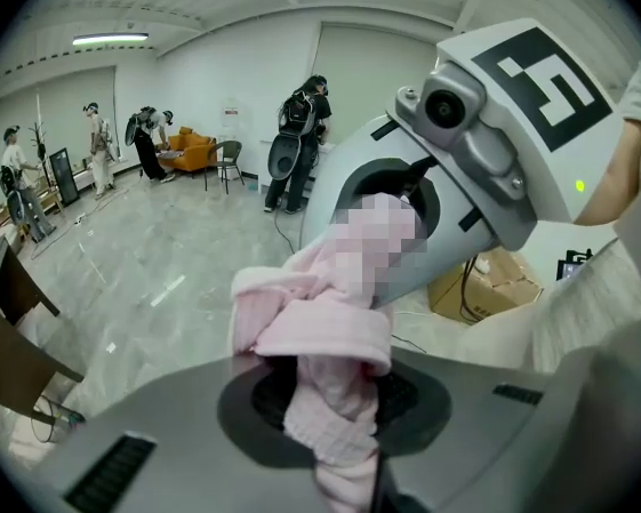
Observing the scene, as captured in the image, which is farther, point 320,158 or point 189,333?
point 320,158

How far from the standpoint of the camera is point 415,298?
4.445 feet

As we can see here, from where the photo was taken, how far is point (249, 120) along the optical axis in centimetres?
219.9

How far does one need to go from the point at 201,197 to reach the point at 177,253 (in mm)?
1165

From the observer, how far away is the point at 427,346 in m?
1.026

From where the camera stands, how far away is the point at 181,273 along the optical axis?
1.137 m

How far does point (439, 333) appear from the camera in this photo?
1116mm

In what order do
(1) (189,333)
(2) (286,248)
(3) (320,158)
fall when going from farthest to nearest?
(3) (320,158)
(2) (286,248)
(1) (189,333)

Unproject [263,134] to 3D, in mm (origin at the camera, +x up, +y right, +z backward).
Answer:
(1893, -899, -2288)

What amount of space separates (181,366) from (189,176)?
125.14 inches

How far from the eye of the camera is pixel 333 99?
183.6 cm

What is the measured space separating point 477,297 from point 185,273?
7.394ft

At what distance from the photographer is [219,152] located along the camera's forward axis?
229.7cm

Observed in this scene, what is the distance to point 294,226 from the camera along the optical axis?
1.873 m

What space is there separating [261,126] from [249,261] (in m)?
2.230

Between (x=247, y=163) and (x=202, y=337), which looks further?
(x=247, y=163)

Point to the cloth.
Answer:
(334, 352)

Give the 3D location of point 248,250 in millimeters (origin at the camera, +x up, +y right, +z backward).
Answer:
(50, -633, -1462)
